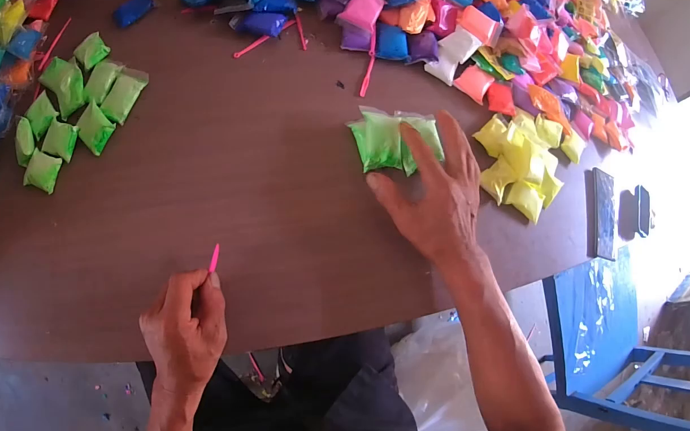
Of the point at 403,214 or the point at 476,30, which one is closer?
the point at 403,214

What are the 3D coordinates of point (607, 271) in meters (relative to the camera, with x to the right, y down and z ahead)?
(0.712, 0.158, 0.734)

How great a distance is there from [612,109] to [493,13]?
0.357 meters

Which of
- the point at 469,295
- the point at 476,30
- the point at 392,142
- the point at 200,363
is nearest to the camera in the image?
the point at 200,363

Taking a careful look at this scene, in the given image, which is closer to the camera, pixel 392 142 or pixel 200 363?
pixel 200 363

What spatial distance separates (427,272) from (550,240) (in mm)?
223

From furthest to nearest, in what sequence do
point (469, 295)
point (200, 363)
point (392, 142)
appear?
point (392, 142)
point (469, 295)
point (200, 363)

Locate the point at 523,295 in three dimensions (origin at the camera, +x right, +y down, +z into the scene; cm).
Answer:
(67.8, 30.9, 117.4)

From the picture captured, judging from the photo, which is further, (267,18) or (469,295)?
(267,18)

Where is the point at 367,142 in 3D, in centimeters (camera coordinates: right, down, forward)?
(2.5, -8.2, 38.8)

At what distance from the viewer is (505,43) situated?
45.7 centimetres

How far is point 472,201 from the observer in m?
0.363

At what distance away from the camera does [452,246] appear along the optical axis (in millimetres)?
352

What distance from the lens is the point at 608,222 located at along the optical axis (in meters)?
0.493

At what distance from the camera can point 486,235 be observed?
17.39 inches

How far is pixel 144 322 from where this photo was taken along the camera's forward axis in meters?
0.279

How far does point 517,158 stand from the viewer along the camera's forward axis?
0.433m

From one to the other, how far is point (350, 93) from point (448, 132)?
14.2 centimetres

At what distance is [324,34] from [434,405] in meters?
0.807

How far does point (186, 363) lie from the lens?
0.277 metres

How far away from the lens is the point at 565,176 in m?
0.504

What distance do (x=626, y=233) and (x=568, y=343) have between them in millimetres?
308

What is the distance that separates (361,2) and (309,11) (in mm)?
80
